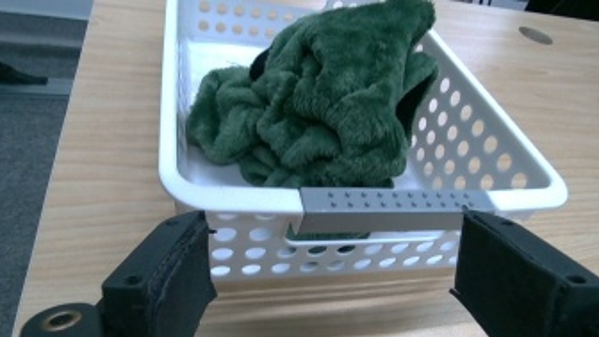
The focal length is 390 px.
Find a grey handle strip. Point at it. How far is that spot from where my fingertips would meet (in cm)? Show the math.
Where the fingertips would meet: at (327, 239), depth ≈ 11.4 cm
Grey handle strip: at (384, 197), depth ≈ 14.2 cm
Ahead = object depth - fingertip depth = 14.2 - 11.4 = 2.8 cm
Right of the fingertips ≈ 2.3 cm
Down from the fingertips ≈ -1.4 cm
Straight-line distance = √(ahead² + right² + down²) = √(2.8² + 2.3² + (-1.4)²) = 3.9 cm
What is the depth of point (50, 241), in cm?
18.7
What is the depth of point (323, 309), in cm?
19.4
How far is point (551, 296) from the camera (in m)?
0.07
